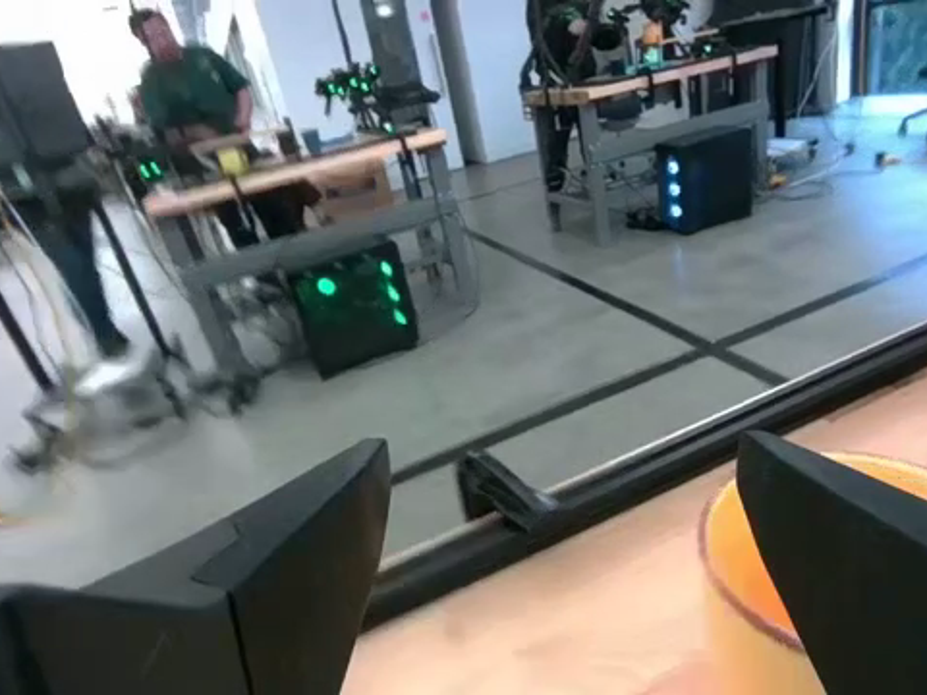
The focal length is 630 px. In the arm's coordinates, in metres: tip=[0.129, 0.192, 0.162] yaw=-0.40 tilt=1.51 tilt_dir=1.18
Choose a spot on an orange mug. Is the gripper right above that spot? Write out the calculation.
Orange mug: at (738, 555)
Where the gripper would land: below the picture
Offset right in the picture ≈ 0.052 m
Offset up in the picture ≈ 0.069 m
Picture right, in the arm's axes = (cos(yaw), sin(yaw)) = (cos(-0.40), sin(-0.40)) = (0.921, -0.389)
Picture up, in the arm's axes = (-sin(yaw), cos(yaw)) = (0.389, 0.921)
Move = offset right · picture right + offset up · picture up = 0.052 · (0.921, -0.389) + 0.069 · (0.389, 0.921) = (0.075, 0.043) m
Goal = tip + move = (0.129, 0.192) + (0.075, 0.043) = (0.204, 0.235) m
Distance to move = √(0.075² + 0.043²) = 0.086 m
Lined up (within 0.02 m)? 0.086 ≥ 0.02, so no
